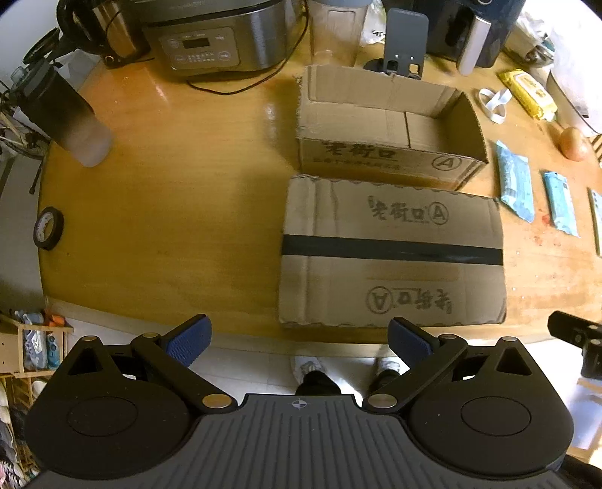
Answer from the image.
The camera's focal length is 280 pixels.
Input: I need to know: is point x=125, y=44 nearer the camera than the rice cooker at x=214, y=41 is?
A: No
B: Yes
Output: A
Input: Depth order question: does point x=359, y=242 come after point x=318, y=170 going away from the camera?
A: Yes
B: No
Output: B
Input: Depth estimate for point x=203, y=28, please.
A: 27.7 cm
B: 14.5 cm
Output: A
